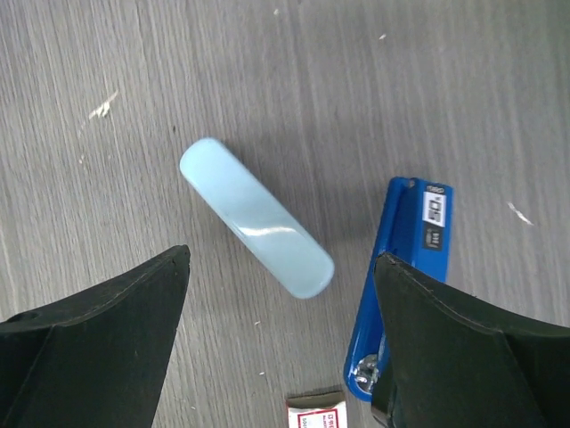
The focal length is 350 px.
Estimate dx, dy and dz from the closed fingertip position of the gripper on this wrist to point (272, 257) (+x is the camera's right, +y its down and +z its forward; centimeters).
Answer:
(-0.4, 0.3, 2.3)

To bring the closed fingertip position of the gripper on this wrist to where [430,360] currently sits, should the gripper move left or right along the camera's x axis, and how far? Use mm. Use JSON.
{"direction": "right", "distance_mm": 41}

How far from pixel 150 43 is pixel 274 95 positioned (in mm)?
84

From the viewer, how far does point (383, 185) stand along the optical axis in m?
0.237

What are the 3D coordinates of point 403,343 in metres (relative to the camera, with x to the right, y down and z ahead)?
(0.037, 0.042, 0.111)

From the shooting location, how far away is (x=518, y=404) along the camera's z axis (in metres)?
0.061

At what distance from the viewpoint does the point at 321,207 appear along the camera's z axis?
0.232 metres

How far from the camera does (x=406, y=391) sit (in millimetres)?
108

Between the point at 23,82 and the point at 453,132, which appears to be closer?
the point at 23,82

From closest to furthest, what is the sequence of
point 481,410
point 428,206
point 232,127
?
1. point 481,410
2. point 428,206
3. point 232,127

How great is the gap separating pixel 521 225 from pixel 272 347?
19.8cm

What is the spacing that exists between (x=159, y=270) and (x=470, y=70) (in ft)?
0.798

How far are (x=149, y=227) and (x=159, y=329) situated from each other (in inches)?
4.63

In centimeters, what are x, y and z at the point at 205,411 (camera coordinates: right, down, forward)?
(-5.4, 13.0, 22.8)

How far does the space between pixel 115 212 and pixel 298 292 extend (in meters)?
0.128

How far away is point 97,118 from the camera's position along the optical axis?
21.4 cm

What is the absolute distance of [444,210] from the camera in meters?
0.204

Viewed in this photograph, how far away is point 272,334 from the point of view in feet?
0.760

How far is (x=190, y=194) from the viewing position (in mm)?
222

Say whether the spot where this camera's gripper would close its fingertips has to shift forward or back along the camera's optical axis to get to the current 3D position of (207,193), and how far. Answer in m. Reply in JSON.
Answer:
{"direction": "forward", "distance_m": 0.031}

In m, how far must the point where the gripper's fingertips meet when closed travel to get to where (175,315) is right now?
0.048

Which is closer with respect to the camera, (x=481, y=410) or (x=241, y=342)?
(x=481, y=410)

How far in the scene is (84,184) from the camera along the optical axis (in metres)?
0.215

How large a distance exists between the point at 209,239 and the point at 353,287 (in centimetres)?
10.1

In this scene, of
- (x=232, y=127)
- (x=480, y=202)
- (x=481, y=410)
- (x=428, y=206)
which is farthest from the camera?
(x=480, y=202)

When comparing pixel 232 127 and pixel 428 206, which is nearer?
pixel 428 206

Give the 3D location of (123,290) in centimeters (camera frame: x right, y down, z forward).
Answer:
(-4.4, 2.1, 9.5)
